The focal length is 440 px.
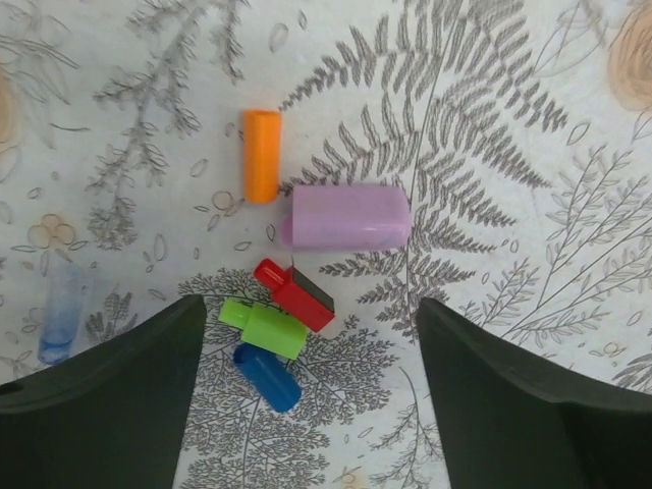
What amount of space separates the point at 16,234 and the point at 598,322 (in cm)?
23.9

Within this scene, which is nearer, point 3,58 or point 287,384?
point 3,58

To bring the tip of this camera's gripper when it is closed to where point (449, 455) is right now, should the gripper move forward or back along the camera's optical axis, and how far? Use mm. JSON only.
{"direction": "back", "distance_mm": 28}

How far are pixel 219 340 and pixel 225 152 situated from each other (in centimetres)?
8.1

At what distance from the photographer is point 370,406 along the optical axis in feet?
0.668

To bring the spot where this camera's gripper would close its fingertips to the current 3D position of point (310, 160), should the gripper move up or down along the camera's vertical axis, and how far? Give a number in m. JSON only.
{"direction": "up", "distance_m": 0.050}

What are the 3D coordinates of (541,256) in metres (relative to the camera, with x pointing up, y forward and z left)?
(-0.005, 0.175, -0.086)

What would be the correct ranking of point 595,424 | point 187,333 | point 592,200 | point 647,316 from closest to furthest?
point 595,424, point 187,333, point 592,200, point 647,316

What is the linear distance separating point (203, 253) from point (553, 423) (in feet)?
0.437

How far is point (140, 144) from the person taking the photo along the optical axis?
5.97 inches

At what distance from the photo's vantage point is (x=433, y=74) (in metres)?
0.146

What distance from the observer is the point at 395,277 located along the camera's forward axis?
177 mm

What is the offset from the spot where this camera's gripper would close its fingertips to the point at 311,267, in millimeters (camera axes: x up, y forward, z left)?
(11, 24, 1)

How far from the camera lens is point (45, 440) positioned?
0.064 m

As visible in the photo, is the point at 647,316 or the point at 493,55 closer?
the point at 493,55

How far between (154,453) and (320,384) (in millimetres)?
99

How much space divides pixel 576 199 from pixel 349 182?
0.086 metres

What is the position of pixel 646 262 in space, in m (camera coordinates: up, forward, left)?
(-0.007, 0.178, -0.130)

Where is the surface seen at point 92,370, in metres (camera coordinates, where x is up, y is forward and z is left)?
(-0.024, 0.083, 0.045)

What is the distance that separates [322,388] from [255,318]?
0.176ft

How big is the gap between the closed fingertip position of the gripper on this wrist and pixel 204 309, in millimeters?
45

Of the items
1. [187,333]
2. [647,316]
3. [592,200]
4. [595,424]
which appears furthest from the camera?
[647,316]

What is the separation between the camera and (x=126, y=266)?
0.170m

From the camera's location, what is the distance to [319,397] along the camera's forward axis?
0.658 ft

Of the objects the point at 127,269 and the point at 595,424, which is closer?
the point at 595,424

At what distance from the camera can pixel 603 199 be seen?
166 millimetres

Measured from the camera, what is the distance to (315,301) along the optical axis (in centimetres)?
16.6
